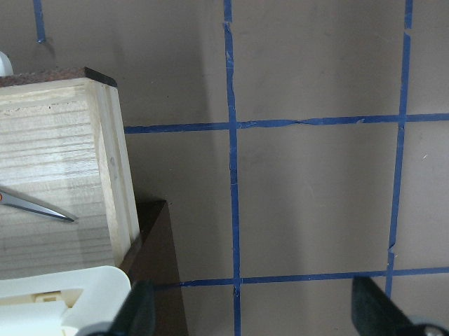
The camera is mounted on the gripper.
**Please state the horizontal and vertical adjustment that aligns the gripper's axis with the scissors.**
left by 24.1cm and up by 0.4cm

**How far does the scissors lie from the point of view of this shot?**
34.2cm

